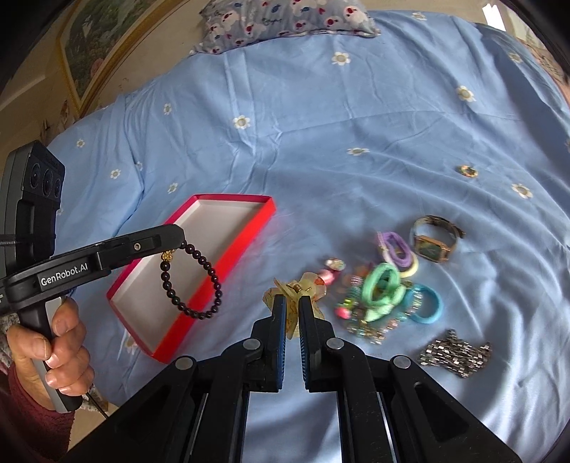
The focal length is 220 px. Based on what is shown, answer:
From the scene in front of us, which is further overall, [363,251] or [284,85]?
[284,85]

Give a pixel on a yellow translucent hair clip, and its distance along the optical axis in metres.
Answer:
(306,285), 0.132 metres

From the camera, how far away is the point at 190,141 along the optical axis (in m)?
0.602

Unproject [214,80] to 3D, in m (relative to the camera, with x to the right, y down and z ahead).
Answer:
(-0.222, -0.487, 0.490)

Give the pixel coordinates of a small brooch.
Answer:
(468, 172)

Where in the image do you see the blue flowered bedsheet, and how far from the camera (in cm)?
(356, 106), 43.4 cm

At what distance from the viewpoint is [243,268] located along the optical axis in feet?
0.921

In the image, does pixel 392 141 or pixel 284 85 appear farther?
pixel 284 85

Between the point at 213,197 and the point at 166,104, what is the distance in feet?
1.669

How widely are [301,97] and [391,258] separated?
48.9 cm

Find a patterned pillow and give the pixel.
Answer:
[285, 17]

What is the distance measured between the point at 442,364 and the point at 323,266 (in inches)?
6.39

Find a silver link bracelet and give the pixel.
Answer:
(455, 352)

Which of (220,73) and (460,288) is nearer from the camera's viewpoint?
(460,288)

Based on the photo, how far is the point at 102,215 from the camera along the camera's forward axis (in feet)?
1.944

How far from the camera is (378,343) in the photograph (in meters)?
0.155

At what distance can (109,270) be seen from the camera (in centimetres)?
9.8

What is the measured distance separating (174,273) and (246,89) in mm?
520

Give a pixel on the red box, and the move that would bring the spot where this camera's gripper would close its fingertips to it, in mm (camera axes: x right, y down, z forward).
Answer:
(249, 203), offset (-72, -108, 247)

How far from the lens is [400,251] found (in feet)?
0.669

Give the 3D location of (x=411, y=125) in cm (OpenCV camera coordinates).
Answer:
(26.7, -26.1, 37.4)

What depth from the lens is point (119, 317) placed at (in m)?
0.246

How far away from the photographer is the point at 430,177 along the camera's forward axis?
271 mm
